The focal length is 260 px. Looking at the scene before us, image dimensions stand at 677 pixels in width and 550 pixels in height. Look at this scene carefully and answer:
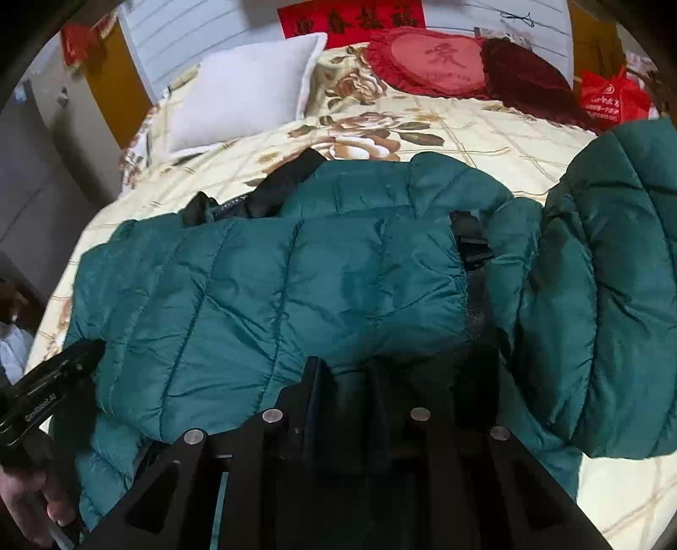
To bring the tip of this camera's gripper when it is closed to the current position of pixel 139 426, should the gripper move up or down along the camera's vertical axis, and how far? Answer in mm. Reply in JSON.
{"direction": "down", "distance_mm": 37}

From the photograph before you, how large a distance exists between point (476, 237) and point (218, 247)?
15.7 centimetres

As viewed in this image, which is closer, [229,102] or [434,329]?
[434,329]

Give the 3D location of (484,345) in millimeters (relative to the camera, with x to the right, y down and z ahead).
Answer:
(59, 18, 94)

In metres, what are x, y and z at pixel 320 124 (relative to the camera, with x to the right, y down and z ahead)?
(-0.037, -0.328, 0.408)

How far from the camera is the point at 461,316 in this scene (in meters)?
0.107

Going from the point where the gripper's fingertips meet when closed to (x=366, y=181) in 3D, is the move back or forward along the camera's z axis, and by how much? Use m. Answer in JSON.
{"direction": "forward", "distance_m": 0.055}

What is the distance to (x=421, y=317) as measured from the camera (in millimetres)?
113

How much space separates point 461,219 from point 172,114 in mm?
935

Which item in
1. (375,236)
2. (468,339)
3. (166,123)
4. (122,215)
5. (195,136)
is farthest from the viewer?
(166,123)

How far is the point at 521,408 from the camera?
77mm

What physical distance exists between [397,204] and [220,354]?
142 millimetres

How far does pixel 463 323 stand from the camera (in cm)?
10.5

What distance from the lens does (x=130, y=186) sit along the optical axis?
24.10 inches

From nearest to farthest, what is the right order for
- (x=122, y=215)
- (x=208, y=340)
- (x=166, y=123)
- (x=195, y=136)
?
(x=208, y=340)
(x=122, y=215)
(x=195, y=136)
(x=166, y=123)

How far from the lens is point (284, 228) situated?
0.164 m

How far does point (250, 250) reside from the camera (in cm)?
15.4

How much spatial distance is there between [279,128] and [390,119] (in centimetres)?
23.6

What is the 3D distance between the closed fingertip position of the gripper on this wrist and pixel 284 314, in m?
0.041

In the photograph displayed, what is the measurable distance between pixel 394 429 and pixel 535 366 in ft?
0.209

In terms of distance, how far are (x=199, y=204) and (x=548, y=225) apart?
1.041ft

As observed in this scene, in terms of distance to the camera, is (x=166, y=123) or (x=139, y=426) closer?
(x=139, y=426)

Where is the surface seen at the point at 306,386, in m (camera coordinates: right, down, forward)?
(-0.012, 0.031, 0.089)

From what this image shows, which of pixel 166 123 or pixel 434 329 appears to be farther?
pixel 166 123

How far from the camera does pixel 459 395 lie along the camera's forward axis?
3.69 inches

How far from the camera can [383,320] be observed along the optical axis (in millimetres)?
117

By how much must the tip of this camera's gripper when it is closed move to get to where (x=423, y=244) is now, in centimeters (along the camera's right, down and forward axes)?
(4.2, -6.6, 0.1)
